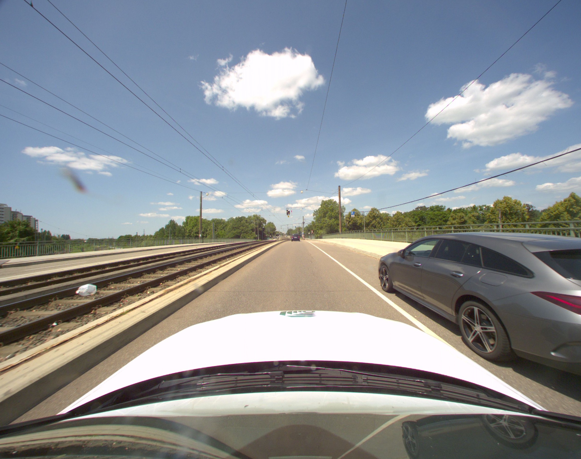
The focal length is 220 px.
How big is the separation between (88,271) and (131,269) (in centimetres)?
236

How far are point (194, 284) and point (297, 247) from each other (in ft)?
50.1

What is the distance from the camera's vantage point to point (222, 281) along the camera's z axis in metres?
6.63

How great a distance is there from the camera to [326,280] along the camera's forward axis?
6.42 m

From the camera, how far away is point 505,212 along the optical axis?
179 ft

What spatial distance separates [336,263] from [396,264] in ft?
17.2

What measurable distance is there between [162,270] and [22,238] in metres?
80.6

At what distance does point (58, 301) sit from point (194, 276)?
2748mm

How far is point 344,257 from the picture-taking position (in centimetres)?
1199

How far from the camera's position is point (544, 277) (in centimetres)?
210

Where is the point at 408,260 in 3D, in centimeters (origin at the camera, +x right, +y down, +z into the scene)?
(219, 62, 418)

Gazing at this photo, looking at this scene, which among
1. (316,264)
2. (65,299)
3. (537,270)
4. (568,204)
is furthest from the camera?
(568,204)

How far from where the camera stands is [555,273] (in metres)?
2.06

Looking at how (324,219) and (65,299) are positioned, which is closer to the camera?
(65,299)

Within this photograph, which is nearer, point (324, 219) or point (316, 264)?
point (316, 264)

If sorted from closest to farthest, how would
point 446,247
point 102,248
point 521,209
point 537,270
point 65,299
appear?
point 537,270 → point 446,247 → point 65,299 → point 102,248 → point 521,209

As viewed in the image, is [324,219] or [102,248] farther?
[324,219]

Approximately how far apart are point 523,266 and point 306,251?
1403cm

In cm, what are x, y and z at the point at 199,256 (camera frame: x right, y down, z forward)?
(-572, 169, 1307)

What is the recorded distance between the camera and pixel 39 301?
14.4 feet

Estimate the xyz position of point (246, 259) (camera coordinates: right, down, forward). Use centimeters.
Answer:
(-228, 147, 1039)

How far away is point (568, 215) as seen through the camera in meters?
47.6

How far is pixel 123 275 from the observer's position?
655cm
